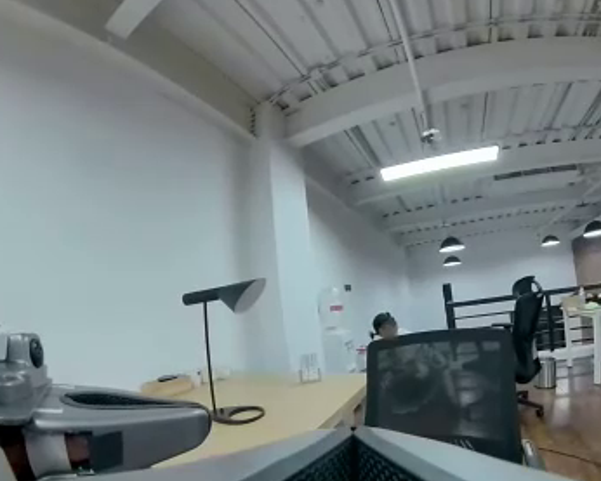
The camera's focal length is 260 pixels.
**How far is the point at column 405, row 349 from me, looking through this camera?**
That's 30.3 in.

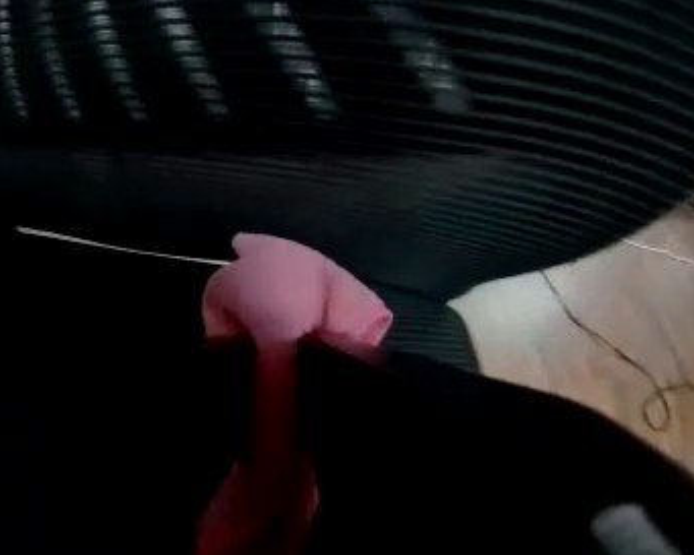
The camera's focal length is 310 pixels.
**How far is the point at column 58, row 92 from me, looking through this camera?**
That's 2.6 in.

